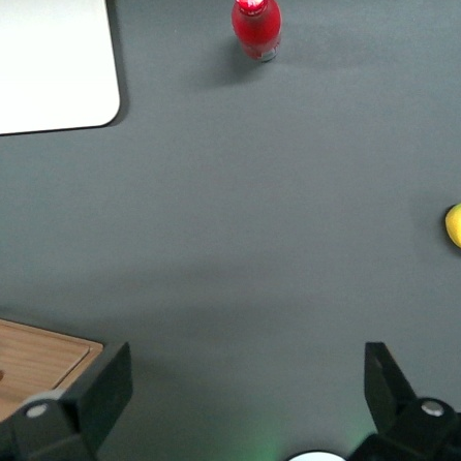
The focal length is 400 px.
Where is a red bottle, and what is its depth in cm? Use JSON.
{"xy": [255, 11], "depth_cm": 35.4}
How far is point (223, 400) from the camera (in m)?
0.631
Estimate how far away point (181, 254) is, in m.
0.586
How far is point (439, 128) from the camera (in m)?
0.542
